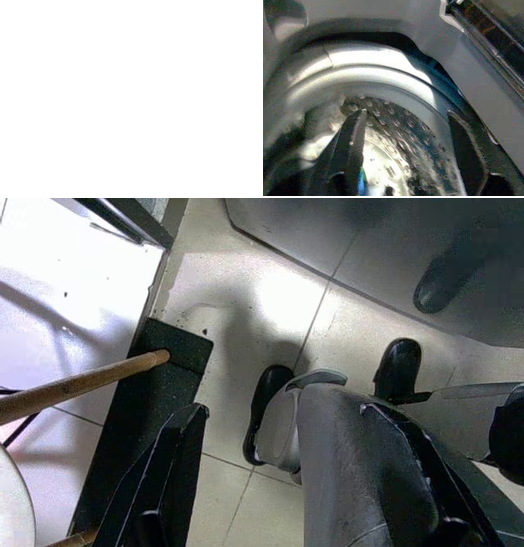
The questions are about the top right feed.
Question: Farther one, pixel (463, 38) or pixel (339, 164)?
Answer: Pixel (463, 38) is further away.

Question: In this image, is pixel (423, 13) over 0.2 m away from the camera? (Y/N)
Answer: Y

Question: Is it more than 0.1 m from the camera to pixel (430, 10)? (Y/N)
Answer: Y

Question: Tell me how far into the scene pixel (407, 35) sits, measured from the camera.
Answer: About 0.296 m.

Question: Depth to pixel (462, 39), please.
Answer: 0.220 m from the camera.

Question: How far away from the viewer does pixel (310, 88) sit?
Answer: It's 0.270 m away.

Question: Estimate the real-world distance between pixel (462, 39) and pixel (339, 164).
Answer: Approximately 0.202 m.

